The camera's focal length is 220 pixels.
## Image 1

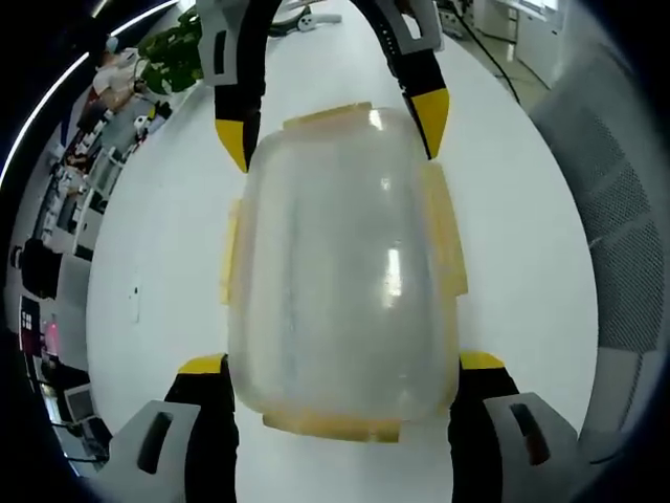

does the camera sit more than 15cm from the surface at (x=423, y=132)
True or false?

False.

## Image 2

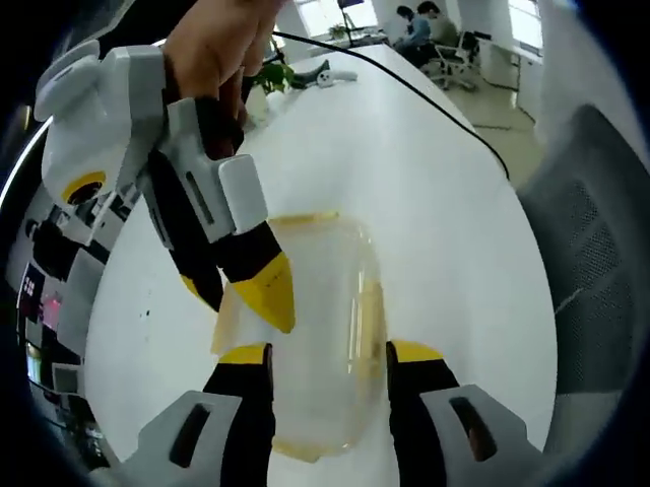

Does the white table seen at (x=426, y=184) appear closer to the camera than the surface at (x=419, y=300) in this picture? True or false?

False.

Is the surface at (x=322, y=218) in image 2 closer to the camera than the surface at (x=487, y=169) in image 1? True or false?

False.

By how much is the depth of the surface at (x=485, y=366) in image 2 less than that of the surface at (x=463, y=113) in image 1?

5.5cm.

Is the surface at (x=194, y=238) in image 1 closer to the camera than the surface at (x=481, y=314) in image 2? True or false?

False.

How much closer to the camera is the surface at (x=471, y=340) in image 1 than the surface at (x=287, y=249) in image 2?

12.8cm.

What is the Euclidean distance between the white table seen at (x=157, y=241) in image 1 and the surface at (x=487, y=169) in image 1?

42.9cm.

